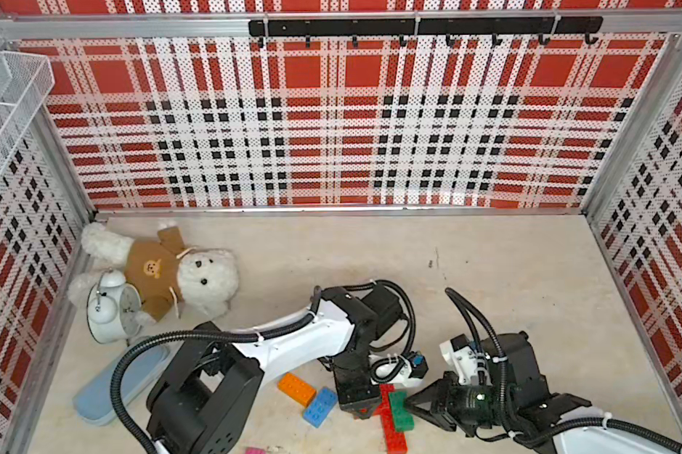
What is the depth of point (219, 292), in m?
1.035
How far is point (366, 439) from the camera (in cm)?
89.1
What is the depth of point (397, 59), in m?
0.993
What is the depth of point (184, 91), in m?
1.043
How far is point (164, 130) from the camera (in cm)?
111.2
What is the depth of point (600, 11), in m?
0.902
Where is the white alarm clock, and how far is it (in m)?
(114, 312), 0.931 m
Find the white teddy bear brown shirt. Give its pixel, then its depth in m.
(171, 276), 1.021 m
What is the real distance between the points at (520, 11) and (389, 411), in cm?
72.1
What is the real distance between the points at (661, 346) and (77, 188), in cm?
126.1
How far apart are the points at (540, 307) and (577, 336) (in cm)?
9.1
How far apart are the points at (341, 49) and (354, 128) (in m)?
0.195
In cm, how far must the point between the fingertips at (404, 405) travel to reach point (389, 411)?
4.7
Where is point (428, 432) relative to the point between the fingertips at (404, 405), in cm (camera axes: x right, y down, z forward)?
4.8, 5.9, 4.6
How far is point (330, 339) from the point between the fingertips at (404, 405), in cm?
27.2
